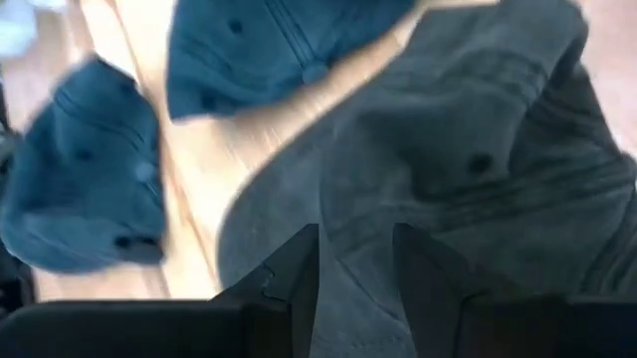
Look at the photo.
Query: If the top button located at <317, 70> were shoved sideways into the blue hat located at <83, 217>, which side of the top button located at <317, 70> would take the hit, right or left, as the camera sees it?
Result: Left
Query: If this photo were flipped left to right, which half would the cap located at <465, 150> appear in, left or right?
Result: Left
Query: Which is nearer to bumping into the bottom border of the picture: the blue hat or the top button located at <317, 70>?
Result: The blue hat
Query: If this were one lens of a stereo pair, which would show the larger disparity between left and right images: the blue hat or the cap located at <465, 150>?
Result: The cap
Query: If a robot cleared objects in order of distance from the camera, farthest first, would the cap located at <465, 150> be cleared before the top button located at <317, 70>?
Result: No
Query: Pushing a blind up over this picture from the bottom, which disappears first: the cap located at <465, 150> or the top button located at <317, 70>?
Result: The cap
